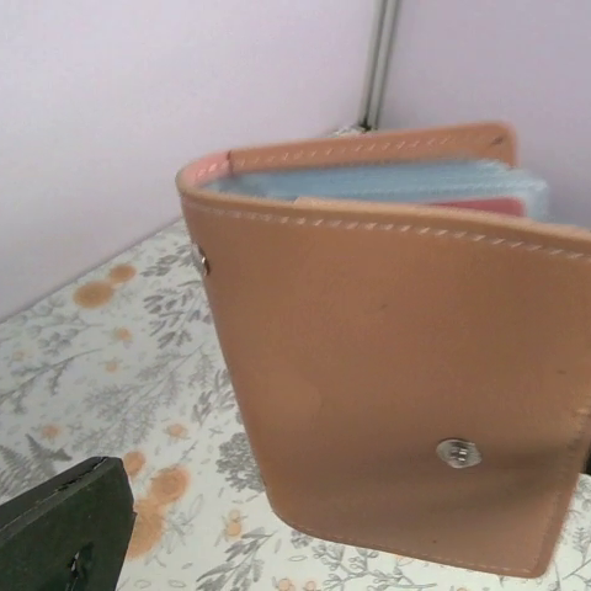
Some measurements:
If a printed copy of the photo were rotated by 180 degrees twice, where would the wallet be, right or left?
right
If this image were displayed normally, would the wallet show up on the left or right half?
right
